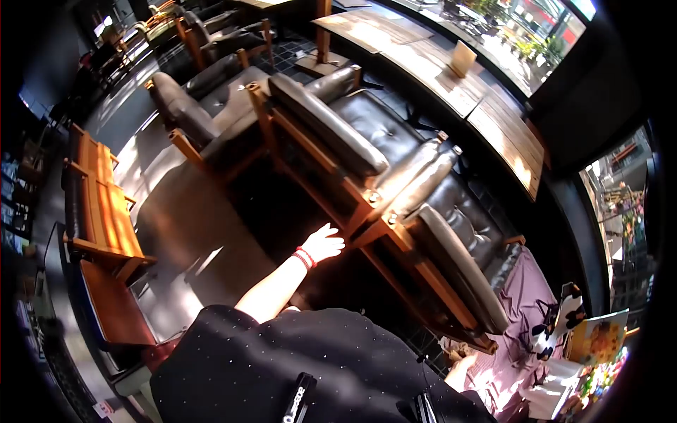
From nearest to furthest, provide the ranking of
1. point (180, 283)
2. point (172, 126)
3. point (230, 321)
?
point (230, 321) → point (172, 126) → point (180, 283)

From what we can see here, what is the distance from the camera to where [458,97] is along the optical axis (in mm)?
984

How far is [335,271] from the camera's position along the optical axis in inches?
49.75

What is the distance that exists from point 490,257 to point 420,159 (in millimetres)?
709

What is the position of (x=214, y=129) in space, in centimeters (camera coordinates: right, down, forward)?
(-57.3, -39.5, 92.1)

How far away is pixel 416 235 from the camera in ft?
1.93

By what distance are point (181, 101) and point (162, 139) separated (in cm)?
159.6

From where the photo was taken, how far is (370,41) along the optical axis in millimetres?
1070

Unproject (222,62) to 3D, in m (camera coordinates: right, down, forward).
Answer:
(-0.699, -0.953, 1.051)

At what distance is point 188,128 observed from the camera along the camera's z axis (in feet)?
2.32

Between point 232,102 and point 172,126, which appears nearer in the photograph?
point 172,126

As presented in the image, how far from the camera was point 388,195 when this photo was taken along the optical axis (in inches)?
31.78

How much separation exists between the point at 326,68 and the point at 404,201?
1.62 m

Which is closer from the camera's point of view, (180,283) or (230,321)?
(230,321)

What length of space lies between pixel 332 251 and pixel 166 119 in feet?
2.75

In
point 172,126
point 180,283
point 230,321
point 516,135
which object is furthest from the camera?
point 180,283

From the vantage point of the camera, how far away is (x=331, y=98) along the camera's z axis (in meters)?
1.12

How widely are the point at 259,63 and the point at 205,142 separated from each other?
153.1cm

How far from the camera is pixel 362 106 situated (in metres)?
1.19

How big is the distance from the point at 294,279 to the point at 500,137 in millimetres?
1278

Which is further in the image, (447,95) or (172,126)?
(447,95)

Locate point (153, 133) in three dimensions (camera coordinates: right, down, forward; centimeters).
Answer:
(-185.0, -78.5, 162.4)

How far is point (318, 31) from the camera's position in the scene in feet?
4.64
